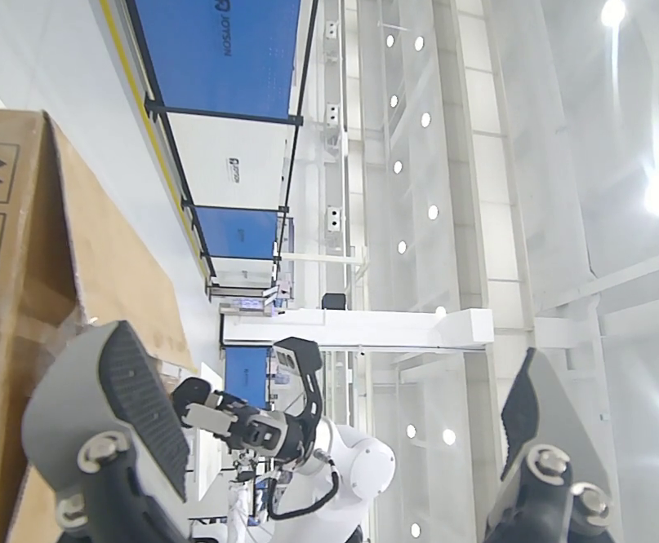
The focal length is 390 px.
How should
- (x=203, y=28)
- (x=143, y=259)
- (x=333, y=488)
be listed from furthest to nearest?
(x=203, y=28) → (x=333, y=488) → (x=143, y=259)

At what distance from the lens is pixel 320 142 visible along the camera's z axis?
721.8 cm

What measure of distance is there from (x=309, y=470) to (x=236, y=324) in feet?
20.980

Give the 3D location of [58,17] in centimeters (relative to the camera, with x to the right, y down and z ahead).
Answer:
(-116.9, -109.3, 177.8)

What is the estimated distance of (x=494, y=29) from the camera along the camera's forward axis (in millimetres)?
5861

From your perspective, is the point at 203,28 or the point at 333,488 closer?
the point at 333,488

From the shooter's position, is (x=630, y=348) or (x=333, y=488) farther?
(x=630, y=348)

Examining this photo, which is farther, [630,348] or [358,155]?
[358,155]

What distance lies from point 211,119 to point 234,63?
1.972 ft

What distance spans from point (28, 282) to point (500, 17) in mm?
7118

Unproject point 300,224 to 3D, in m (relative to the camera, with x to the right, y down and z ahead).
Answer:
(-0.483, -0.795, 6.957)

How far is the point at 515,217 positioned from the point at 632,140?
1.608 m

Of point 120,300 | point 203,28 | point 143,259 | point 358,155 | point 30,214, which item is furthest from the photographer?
point 358,155

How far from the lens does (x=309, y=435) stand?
43.8 cm

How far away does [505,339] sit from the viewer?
506.6 cm

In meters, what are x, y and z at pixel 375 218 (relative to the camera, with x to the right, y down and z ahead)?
(0.861, -0.962, 7.509)

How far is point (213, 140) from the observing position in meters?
3.563

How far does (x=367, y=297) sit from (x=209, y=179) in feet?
12.776

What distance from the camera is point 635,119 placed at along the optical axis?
3.887 meters

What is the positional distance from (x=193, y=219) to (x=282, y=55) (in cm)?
244.5

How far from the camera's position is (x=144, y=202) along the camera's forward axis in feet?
10.260

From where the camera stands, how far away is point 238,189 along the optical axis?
4208mm

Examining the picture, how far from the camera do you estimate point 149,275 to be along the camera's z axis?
36.4 centimetres
